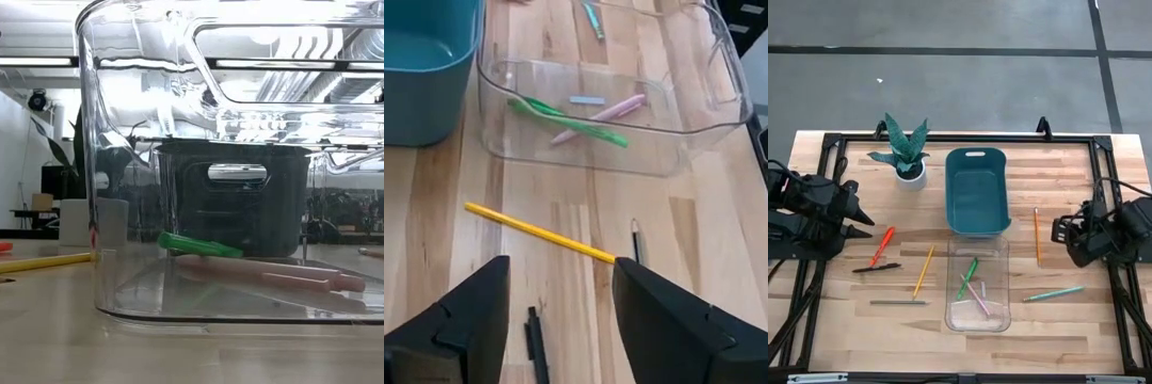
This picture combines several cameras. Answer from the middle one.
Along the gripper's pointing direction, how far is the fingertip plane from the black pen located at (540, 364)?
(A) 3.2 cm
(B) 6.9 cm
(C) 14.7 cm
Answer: C
